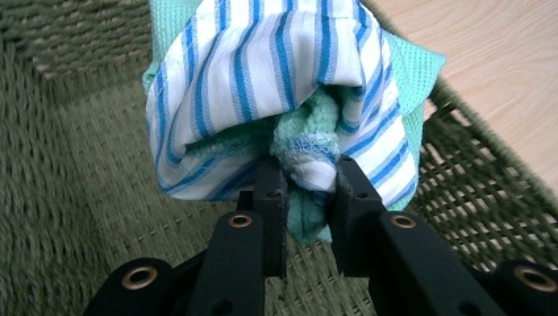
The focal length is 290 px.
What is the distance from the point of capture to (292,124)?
0.302 feet

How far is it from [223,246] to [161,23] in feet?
0.305

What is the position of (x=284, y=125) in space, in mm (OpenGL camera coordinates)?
(2, 10, -92)

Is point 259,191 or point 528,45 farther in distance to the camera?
point 528,45

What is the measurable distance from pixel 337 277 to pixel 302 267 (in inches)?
1.20

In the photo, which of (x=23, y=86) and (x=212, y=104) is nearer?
(x=212, y=104)

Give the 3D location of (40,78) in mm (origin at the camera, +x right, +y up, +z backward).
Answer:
(-228, 76, -270)

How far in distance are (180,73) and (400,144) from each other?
85 millimetres

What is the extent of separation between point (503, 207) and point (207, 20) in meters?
0.204

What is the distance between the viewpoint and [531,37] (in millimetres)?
384

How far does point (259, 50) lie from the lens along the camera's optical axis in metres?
0.084

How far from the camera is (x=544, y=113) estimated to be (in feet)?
1.083

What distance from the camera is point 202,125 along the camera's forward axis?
90 millimetres

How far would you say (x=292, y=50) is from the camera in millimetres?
82

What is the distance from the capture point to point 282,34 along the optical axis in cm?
8.3

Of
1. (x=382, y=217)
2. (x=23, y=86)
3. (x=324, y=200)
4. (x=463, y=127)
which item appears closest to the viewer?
(x=382, y=217)

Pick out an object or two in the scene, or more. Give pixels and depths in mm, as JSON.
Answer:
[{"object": "cloth", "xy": [283, 104], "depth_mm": 86}]

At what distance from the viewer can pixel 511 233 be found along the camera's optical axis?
18.5 cm
